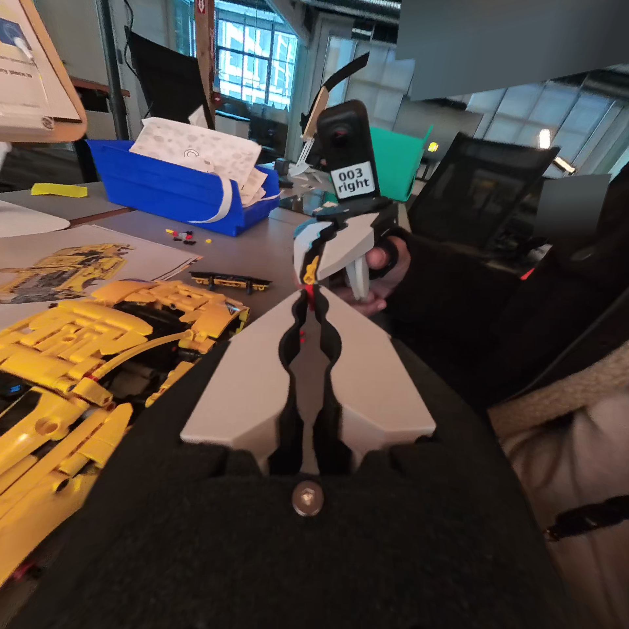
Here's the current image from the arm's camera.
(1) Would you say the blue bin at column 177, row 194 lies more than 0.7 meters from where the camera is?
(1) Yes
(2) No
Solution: (2) No
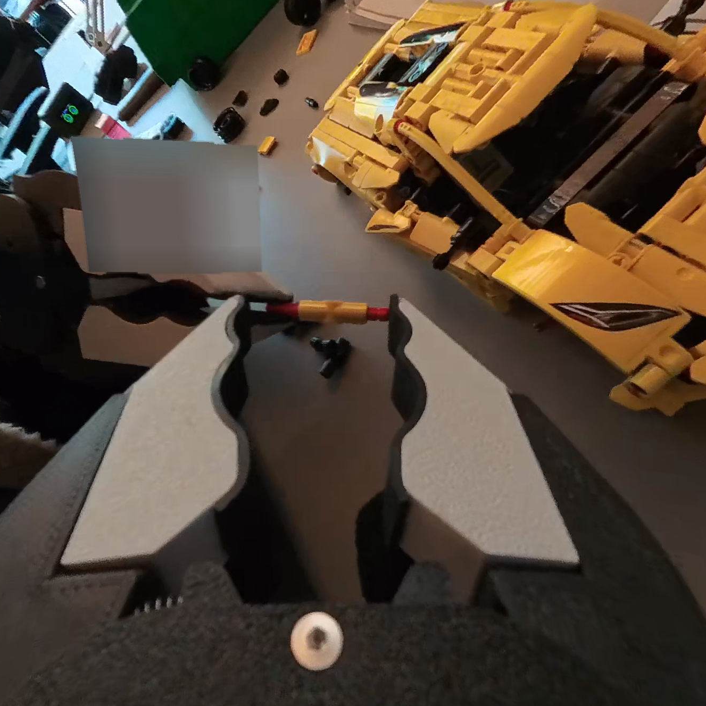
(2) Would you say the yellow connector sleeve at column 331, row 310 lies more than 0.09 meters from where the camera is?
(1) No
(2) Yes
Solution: (2) Yes
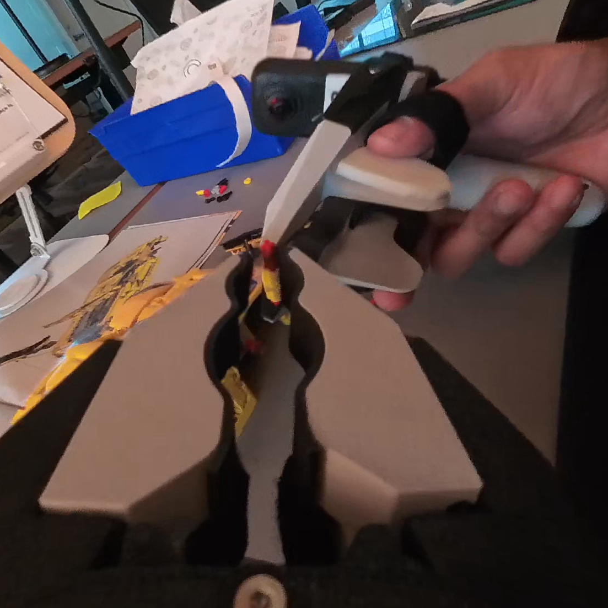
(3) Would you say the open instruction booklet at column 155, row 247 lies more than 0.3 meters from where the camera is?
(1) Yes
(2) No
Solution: (1) Yes
